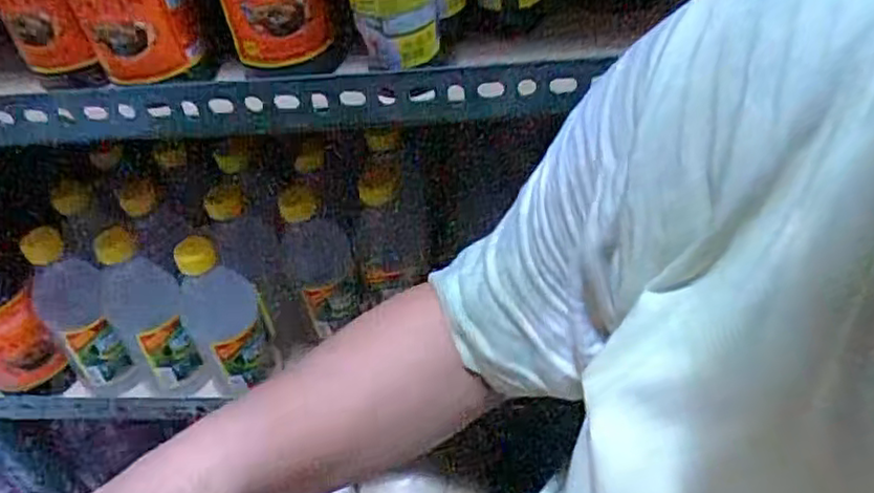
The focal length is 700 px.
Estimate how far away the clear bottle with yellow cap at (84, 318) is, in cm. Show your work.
Endpoints: (43, 225), (105, 389)
Actual span ≈ 15.2 cm
Span in the image = √((105 − 43)² + (389 − 225)²) = 175 px
Depth = focal length × actual span / span in the image = 700 × 15.2 / 175 = 60.8 cm
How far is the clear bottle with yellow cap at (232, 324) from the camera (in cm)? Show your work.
Endpoints: (180, 241), (266, 378)
Actual span ≈ 13.8 cm
Span in the image = √((266 − 180)² + (378 − 241)²) = 162 px
Depth = focal length × actual span / span in the image = 700 × 13.8 / 162 = 59.6 cm
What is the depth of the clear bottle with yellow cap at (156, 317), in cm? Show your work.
Endpoints: (117, 225), (171, 390)
Actual span ≈ 15.1 cm
Span in the image = √((171 − 117)² + (390 − 225)²) = 174 px
Depth = focal length × actual span / span in the image = 700 × 15.1 / 174 = 60.7 cm
